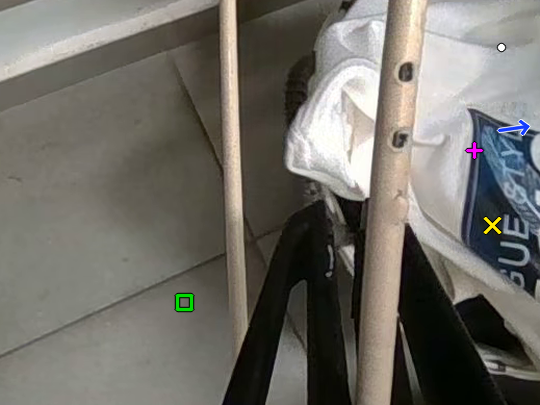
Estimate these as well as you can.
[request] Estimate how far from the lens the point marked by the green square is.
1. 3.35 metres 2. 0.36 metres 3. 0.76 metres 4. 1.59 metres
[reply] 3
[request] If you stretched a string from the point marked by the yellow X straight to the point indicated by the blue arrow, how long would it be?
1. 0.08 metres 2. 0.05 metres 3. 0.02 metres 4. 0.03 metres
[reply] 1
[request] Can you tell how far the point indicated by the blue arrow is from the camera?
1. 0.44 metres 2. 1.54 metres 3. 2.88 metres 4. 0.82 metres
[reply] 1
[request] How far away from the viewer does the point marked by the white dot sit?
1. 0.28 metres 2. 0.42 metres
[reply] 2
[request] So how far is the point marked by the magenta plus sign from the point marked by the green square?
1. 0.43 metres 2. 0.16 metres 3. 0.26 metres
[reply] 1
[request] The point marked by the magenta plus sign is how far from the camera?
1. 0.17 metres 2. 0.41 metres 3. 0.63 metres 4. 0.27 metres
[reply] 2
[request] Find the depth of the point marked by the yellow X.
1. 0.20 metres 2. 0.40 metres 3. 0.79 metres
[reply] 2
